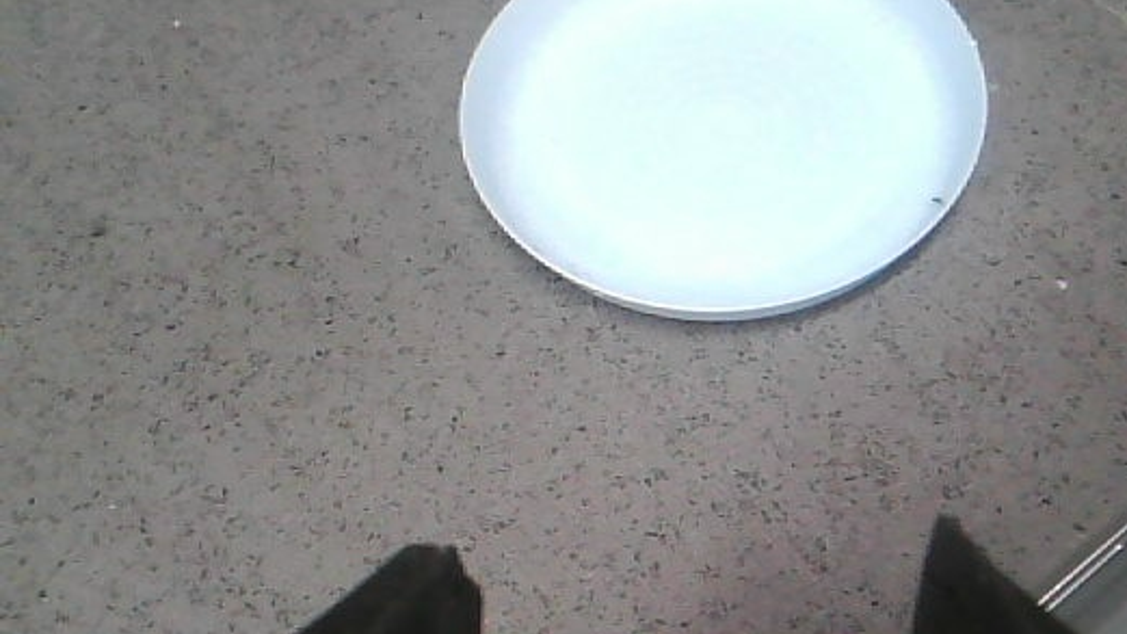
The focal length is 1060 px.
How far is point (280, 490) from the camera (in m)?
0.328
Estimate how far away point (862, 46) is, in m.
0.400
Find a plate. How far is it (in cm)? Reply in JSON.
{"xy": [723, 113], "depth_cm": 38.8}
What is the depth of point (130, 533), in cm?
32.3
